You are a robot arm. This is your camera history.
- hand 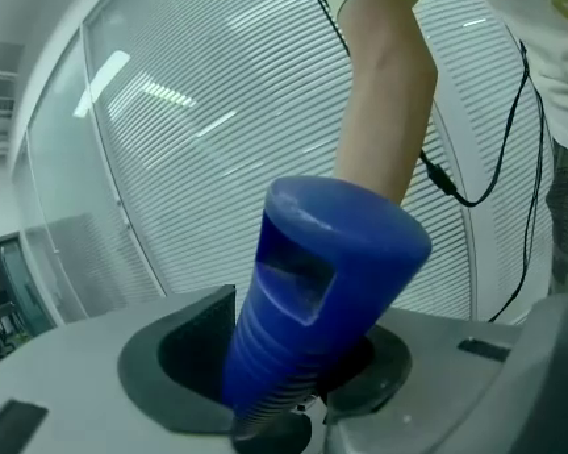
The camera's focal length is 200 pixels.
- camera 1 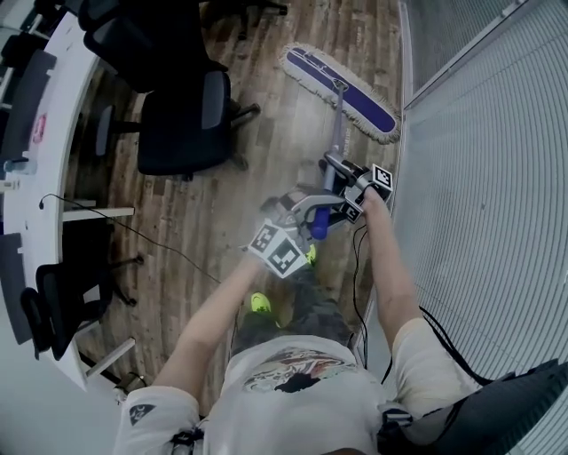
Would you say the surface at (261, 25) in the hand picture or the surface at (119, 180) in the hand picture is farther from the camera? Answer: Looks like the surface at (119, 180) in the hand picture.
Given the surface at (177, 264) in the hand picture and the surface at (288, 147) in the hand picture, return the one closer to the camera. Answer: The surface at (288, 147) in the hand picture, it seems.
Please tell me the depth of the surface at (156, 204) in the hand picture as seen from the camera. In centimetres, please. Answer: About 71.7 cm from the camera.
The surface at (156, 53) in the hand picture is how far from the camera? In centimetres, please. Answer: 50.2 cm.
